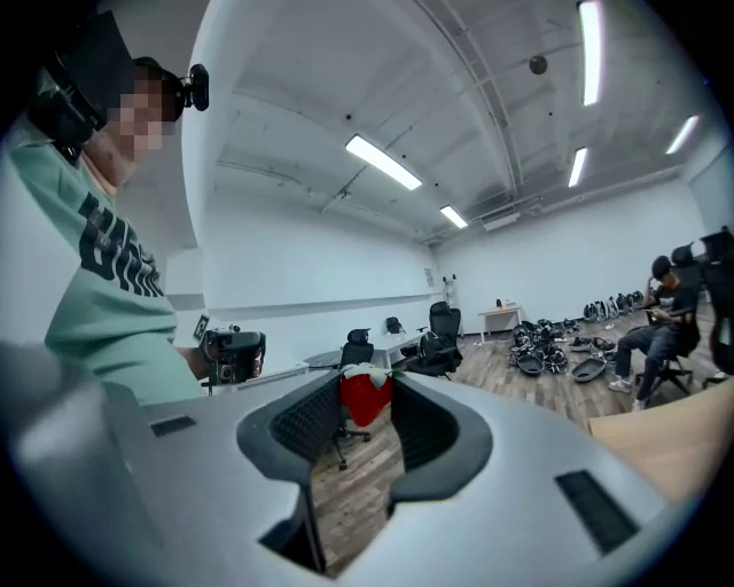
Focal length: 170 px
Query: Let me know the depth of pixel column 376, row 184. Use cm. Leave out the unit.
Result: 275.1
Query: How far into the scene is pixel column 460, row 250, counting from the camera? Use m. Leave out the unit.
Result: 4.873
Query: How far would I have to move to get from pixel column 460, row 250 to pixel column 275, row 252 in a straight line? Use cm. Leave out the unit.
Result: 494.3
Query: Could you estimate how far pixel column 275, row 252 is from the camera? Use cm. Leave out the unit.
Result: 222.0
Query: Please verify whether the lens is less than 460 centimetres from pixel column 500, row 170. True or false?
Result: True.
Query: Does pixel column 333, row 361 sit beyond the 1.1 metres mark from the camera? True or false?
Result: True.
